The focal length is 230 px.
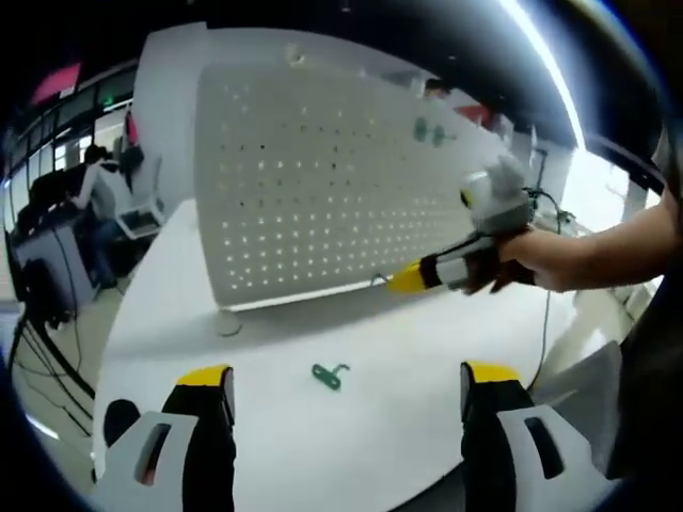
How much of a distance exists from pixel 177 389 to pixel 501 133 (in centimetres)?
541.1

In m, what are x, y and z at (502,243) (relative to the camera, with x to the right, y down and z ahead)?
(0.151, -0.017, 0.179)

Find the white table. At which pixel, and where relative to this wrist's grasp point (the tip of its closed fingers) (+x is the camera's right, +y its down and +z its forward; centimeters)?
[406,352], offset (9.6, 8.9, 19.3)

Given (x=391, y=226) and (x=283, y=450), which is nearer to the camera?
(x=283, y=450)

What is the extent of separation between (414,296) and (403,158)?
269 mm

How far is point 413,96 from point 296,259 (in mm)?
339

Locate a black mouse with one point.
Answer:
[120, 414]

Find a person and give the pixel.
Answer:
(91, 181)

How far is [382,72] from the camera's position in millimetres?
2281

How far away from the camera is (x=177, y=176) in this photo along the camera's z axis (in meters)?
1.685

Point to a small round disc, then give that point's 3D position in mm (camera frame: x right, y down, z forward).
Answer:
[226,320], at (-191, 97, 324)

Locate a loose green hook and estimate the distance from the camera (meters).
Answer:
(329,374), 0.254 meters

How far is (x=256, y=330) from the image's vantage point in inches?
12.63

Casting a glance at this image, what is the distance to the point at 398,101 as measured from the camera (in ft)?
0.948

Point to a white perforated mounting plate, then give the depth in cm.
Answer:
(320, 181), 31.0 cm

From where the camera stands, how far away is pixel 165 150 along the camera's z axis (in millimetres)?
1570

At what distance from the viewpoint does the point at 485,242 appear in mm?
189

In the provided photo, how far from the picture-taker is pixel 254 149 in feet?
0.803

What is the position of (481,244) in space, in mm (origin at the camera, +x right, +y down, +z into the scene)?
(133, -16, 190)

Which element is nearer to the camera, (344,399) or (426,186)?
(344,399)

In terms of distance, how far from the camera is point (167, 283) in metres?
0.371

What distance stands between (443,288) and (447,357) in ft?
0.677

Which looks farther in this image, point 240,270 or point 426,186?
point 426,186
